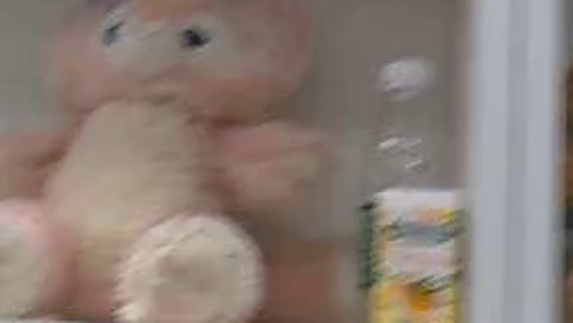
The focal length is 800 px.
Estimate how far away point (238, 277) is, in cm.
42.0
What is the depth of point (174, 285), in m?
0.416
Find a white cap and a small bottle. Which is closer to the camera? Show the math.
White cap: pixel (406, 74), depth ≈ 51.4 cm
Small bottle: pixel (410, 240), depth ≈ 41.2 cm
Depths: 41.2 < 51.4
Closer to the camera: small bottle
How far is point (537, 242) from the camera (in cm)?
37.3
